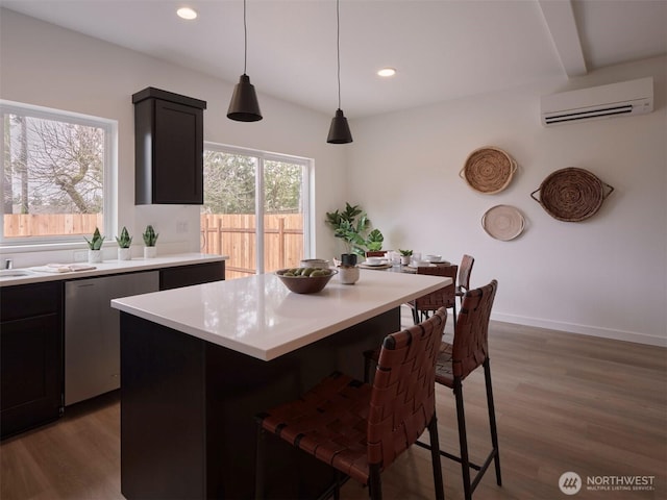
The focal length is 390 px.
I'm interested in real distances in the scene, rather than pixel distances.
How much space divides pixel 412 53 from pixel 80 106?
9.16 feet

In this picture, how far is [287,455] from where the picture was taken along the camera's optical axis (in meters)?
1.58

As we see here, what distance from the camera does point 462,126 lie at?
189 inches

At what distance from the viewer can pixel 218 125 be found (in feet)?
13.1

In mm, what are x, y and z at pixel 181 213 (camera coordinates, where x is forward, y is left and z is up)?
(3762, 1479, 361)

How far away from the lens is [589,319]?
13.5 feet

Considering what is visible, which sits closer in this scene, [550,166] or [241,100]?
[241,100]

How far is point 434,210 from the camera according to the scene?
507cm

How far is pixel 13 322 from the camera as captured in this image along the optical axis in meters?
2.24

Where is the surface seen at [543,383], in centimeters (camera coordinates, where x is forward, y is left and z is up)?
(295, -161, -103)

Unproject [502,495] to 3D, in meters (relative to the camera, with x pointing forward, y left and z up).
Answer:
(1.80, -0.79, -1.14)

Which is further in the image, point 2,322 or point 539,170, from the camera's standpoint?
point 539,170

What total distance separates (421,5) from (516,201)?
2.59 meters

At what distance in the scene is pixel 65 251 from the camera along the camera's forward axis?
2979mm

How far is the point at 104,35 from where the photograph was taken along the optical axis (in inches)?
120

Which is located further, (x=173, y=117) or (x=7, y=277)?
(x=173, y=117)

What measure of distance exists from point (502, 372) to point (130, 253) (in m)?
3.26

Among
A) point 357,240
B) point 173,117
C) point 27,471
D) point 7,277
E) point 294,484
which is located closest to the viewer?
point 294,484

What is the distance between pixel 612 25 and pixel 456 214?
235cm

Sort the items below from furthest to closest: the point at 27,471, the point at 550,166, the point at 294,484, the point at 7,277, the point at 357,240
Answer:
the point at 357,240
the point at 550,166
the point at 7,277
the point at 27,471
the point at 294,484

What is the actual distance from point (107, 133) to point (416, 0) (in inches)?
105

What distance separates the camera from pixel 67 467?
1987mm

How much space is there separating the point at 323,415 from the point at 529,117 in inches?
168
